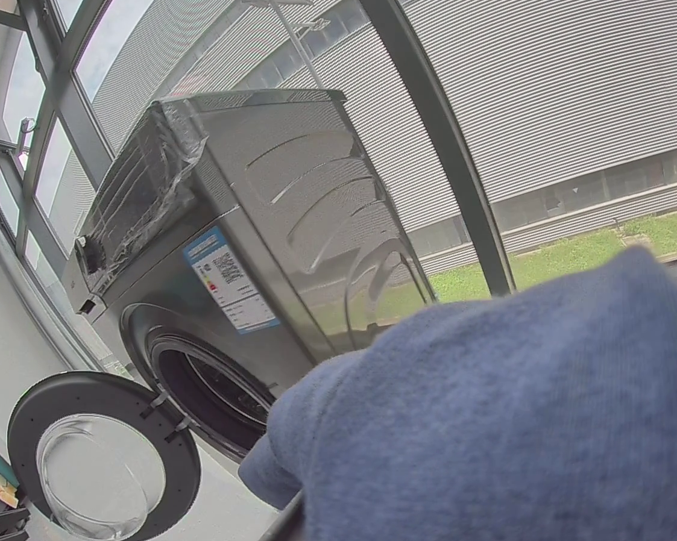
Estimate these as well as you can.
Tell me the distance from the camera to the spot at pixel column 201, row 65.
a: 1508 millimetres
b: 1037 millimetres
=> b: 1037 millimetres
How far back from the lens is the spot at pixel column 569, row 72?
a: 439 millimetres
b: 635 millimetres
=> b: 635 millimetres
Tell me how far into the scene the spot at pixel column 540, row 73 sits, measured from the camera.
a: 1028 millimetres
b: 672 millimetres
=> b: 672 millimetres
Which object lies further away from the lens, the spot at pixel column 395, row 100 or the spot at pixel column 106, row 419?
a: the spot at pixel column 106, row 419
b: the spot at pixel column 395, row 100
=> b: the spot at pixel column 395, row 100
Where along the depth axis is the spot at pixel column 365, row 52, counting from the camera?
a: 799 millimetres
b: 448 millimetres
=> a: 799 millimetres
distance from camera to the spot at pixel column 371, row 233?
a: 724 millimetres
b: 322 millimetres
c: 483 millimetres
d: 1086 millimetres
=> c: 483 millimetres
